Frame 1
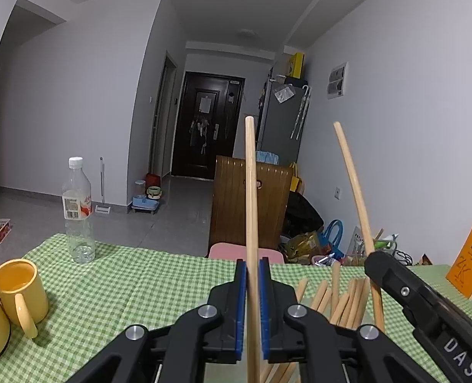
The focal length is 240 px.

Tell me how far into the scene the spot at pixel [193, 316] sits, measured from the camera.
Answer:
0.08 m
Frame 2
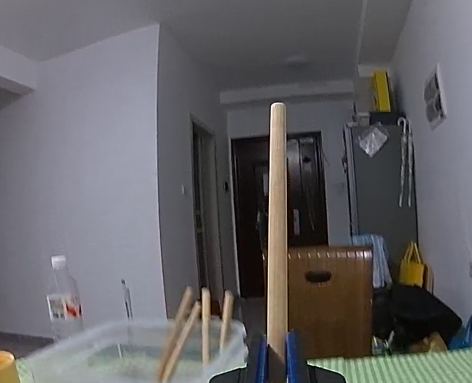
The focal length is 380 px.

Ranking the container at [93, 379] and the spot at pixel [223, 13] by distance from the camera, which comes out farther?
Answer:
the spot at pixel [223, 13]
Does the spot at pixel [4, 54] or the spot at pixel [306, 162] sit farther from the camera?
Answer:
the spot at pixel [306, 162]
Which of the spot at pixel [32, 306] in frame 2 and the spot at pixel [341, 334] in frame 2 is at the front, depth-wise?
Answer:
the spot at pixel [341, 334] in frame 2
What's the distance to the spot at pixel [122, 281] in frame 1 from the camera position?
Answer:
0.41 m
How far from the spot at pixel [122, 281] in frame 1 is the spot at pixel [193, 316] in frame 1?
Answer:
0.42 m
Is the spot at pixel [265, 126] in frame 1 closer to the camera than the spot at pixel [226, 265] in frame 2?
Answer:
yep
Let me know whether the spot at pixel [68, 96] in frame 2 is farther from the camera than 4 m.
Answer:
nope
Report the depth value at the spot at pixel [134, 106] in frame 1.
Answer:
2.29 m
